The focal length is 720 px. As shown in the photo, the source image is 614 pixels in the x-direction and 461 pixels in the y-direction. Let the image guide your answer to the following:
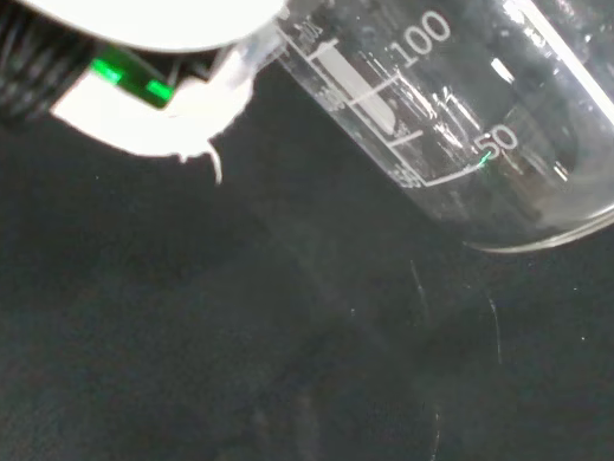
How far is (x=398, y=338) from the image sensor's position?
287mm

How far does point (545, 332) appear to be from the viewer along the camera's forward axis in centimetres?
31.1

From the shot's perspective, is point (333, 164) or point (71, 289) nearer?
point (71, 289)

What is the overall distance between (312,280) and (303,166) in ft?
0.144

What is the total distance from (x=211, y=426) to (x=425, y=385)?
88mm

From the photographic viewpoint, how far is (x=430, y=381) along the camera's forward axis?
0.960 ft

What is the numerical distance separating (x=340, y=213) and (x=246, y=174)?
1.57 inches

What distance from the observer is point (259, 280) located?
0.267m

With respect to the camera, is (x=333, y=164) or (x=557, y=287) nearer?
(x=333, y=164)

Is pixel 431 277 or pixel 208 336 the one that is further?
pixel 431 277

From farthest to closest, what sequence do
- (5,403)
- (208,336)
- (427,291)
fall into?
(427,291) > (208,336) > (5,403)

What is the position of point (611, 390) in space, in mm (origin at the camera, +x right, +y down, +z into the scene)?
(134, 71, 323)

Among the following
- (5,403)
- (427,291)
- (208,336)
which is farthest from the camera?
(427,291)

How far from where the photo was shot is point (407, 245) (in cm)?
28.8

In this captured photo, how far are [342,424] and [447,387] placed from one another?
4.8 cm

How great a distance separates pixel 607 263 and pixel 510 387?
71mm

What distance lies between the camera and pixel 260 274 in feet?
0.877

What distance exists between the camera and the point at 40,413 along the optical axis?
0.793ft

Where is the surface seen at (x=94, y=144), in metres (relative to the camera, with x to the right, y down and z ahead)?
(-0.073, -0.029, 0.246)

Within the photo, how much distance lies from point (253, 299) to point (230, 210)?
3.4 cm

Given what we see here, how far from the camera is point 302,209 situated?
0.273 m

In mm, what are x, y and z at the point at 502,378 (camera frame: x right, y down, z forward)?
(81, 62, 304)

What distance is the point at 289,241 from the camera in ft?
0.890
